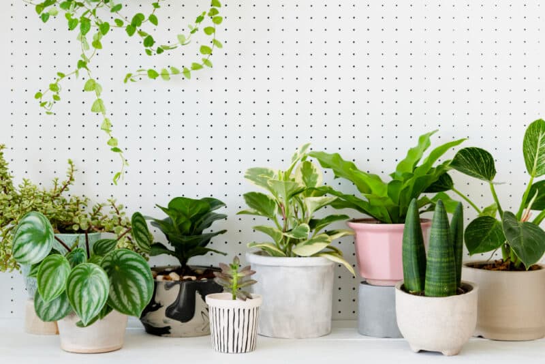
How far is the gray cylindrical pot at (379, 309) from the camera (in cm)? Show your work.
Edges: (379, 285), (379, 338)
True span ≈ 7.9 cm
Apparent span = 338 − 285 = 53 px
Focal length ≈ 1190 px
Distance = focal length × true span / apparent span = 1190 × 7.9 / 53 = 177.4 cm
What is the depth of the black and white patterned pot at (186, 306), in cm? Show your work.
Edges: (145, 331), (219, 269)
True span ≈ 14.4 cm
Apparent span = √((219 − 145)² + (331 − 269)²) = 97 px
Distance = focal length × true span / apparent span = 1190 × 14.4 / 97 = 176.7 cm
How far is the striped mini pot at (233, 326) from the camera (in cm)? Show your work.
Edges: (228, 292), (228, 353)
True span ≈ 8.7 cm
Apparent span = 353 − 292 = 61 px
Distance = focal length × true span / apparent span = 1190 × 8.7 / 61 = 169.7 cm
